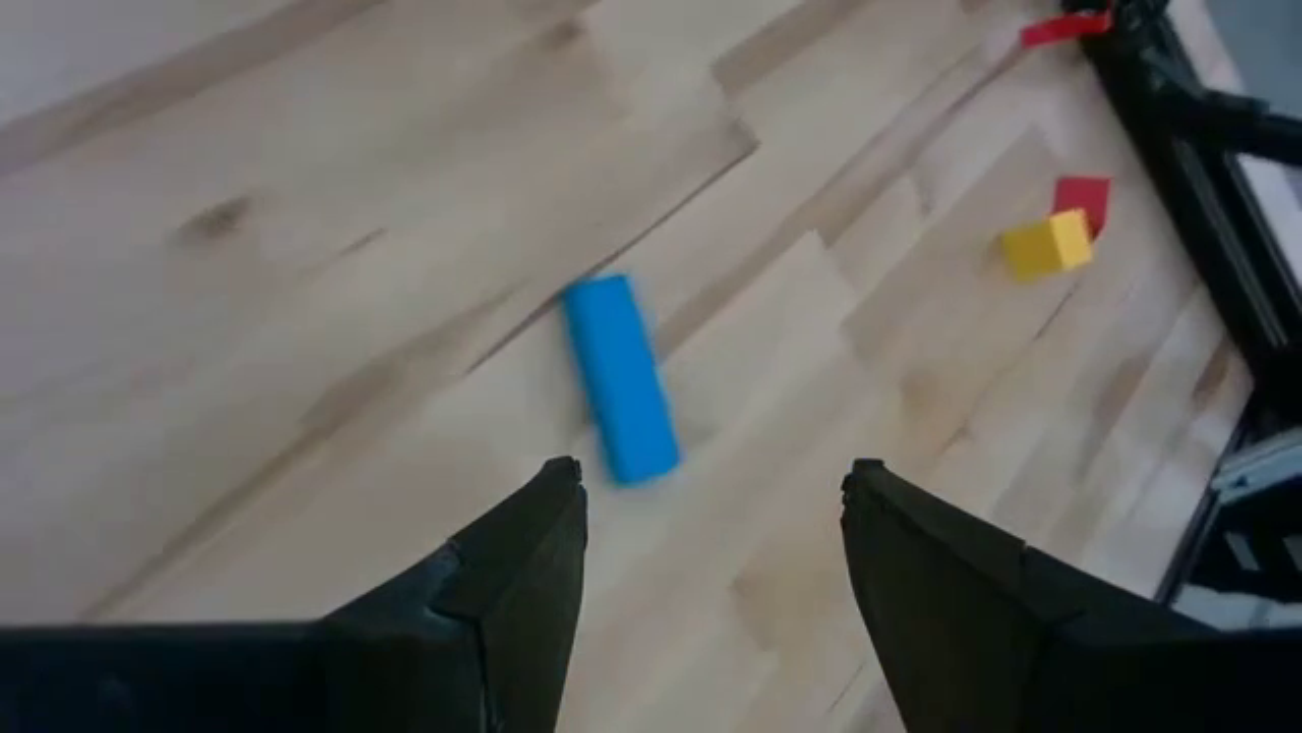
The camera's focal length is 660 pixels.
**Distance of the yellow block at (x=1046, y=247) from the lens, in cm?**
around 35.2cm

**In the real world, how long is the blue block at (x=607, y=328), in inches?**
around 3.0in

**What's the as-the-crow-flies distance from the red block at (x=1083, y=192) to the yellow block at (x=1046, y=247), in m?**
around 0.076m

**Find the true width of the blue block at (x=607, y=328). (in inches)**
around 1.0in

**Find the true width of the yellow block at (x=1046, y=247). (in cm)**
around 2.7cm

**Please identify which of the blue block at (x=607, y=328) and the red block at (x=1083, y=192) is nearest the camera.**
the blue block

